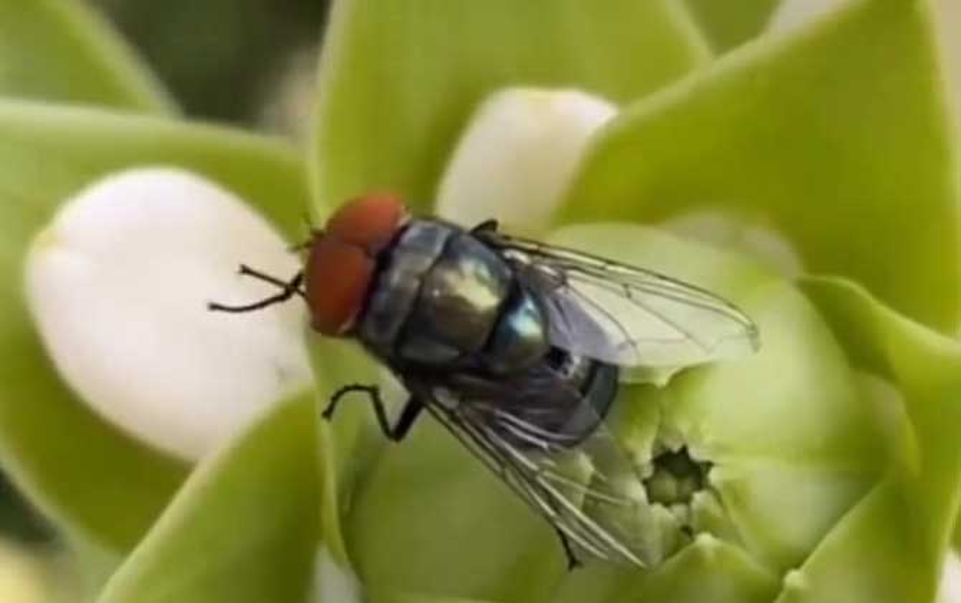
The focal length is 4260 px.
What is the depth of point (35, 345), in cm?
12.5
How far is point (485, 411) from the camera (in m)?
0.117
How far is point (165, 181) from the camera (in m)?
0.124
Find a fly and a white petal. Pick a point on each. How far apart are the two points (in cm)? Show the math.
Fly: pixel (511, 349), depth ≈ 11.9 cm
White petal: pixel (161, 312), depth ≈ 12.4 cm
Gap in the image plane ≈ 1.0 cm
Depth gap = 12.4 - 11.9 = 0.5 cm
Total distance = √(gap in the image plane² + depth gap²) = √(1.0² + 0.5²) = 1.1 cm
